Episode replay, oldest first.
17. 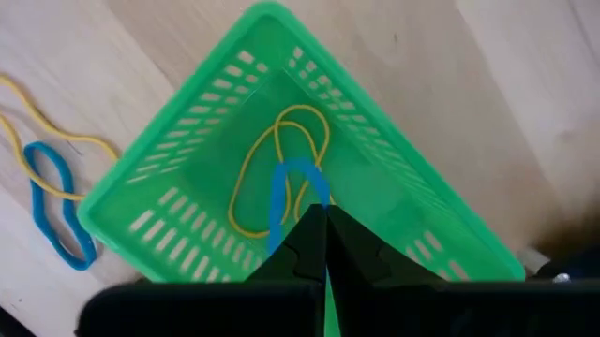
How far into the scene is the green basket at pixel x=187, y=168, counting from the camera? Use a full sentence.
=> From the lens, the green basket at pixel x=187, y=168 is about 6.5 in away.
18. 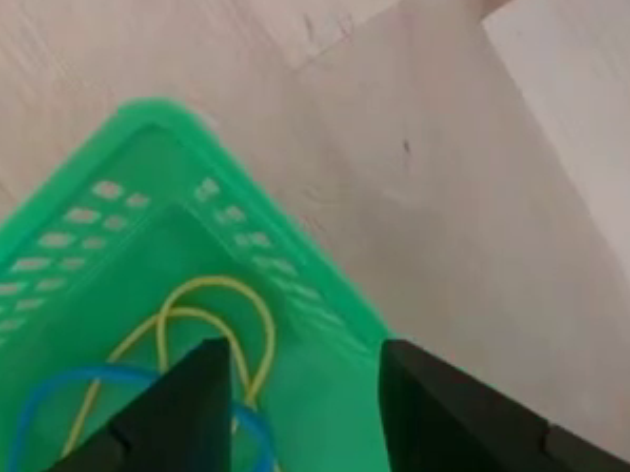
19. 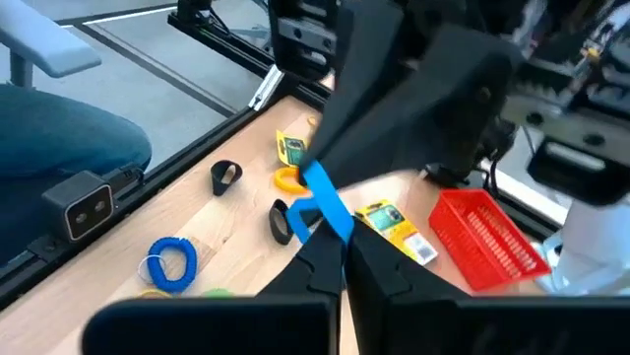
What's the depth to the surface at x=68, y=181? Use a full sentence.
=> The camera sees the surface at x=68, y=181 at a depth of 10.4 in.
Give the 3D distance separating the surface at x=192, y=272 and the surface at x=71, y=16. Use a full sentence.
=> The distance separating the surface at x=192, y=272 and the surface at x=71, y=16 is roughly 94.1 in.
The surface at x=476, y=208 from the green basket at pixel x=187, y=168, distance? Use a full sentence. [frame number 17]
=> The estimated distance from the green basket at pixel x=187, y=168 to the surface at x=476, y=208 is 6.4 in.
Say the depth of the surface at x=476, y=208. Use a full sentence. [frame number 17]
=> The estimated depth of the surface at x=476, y=208 from the camera is 6.8 in.
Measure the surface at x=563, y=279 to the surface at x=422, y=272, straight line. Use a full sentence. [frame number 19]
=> The Euclidean distance from the surface at x=563, y=279 to the surface at x=422, y=272 measures 22.1 in.
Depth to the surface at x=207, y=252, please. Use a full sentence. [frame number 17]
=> The surface at x=207, y=252 appears at a camera distance of 6.2 in.
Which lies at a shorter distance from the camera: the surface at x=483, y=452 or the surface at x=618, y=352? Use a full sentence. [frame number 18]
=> From the camera's viewpoint, the closer of the surface at x=483, y=452 and the surface at x=618, y=352 is the surface at x=483, y=452.
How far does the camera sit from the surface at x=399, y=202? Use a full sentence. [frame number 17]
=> The estimated depth of the surface at x=399, y=202 from the camera is 6.8 in.
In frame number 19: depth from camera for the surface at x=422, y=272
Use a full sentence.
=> From the look of it, the surface at x=422, y=272 is 2.6 in from the camera.
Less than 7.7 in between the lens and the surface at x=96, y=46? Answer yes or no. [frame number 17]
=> yes
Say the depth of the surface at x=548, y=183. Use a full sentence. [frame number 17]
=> The distance between the lens and the surface at x=548, y=183 is 6.6 in.
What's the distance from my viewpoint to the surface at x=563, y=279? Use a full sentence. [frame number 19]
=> The surface at x=563, y=279 has a depth from the camera of 18.9 in.
